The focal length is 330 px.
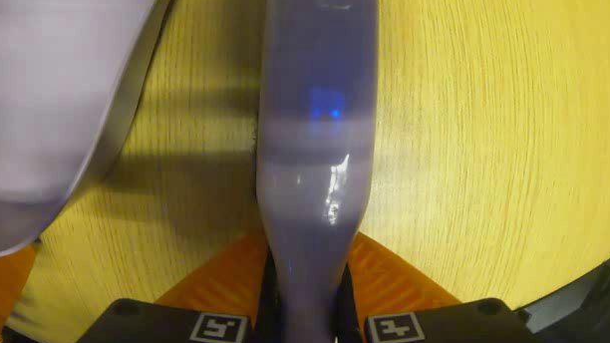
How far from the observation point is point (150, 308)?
0.077m

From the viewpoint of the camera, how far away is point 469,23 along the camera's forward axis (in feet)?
0.446

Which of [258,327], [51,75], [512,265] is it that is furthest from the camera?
[512,265]

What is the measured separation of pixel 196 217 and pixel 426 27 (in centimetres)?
15.7

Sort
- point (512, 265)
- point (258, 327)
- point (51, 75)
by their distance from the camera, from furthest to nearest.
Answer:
point (512, 265), point (51, 75), point (258, 327)

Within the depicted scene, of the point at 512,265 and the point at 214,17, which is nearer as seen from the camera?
the point at 214,17

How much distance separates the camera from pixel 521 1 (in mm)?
134

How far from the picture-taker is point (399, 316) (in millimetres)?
78

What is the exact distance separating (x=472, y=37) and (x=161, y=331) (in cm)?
19.2

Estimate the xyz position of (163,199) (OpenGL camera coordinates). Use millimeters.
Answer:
(-69, -19, -147)

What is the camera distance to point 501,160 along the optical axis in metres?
0.156

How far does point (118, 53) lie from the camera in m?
0.126

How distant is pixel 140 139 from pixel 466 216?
17.8 cm

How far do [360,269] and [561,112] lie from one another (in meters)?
0.171

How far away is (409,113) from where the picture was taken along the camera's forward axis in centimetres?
14.5

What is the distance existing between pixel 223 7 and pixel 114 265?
172 mm

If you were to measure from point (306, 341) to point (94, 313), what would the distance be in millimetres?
161

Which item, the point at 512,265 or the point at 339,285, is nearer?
the point at 339,285

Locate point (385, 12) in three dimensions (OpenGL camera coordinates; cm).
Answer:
(4.0, 8.5, -13.2)

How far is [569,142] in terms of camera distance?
16.0 centimetres

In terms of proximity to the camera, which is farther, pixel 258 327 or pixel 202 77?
pixel 202 77

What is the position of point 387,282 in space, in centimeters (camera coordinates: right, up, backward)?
(2.8, -4.6, -10.4)

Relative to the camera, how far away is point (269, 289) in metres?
0.102
